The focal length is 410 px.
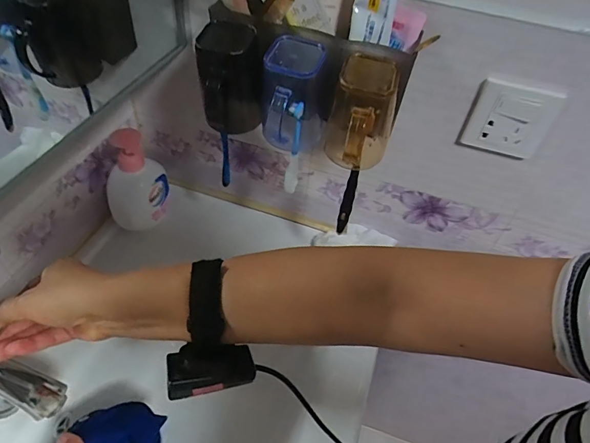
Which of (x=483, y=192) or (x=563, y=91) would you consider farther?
(x=483, y=192)

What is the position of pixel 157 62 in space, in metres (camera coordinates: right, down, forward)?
(-0.205, -0.237, 0.614)

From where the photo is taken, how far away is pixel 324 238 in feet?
2.257

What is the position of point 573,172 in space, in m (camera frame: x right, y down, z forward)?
(0.346, -0.062, 0.513)

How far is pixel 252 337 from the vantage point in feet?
1.047

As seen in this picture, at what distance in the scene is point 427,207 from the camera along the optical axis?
2.049 feet

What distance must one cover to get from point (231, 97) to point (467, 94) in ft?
0.913

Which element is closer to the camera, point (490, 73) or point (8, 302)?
point (8, 302)

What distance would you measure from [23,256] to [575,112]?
69.6cm

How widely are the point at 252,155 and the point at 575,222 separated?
0.477 m

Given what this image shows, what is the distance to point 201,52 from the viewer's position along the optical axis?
1.378 ft

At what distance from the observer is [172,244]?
2.379ft

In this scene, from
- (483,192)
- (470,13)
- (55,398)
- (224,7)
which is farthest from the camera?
(483,192)

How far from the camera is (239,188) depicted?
733 millimetres

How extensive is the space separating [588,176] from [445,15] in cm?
27.1

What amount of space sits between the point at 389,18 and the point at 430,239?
0.353 metres

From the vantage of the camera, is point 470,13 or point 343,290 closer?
point 343,290

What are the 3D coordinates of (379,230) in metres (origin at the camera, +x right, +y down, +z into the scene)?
(0.141, 0.015, 0.683)

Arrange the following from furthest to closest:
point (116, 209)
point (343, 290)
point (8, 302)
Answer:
point (116, 209)
point (8, 302)
point (343, 290)

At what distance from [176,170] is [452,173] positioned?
0.469 metres

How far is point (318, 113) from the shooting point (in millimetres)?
486

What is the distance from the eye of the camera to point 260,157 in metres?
0.671

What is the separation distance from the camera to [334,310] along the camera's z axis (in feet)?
0.988
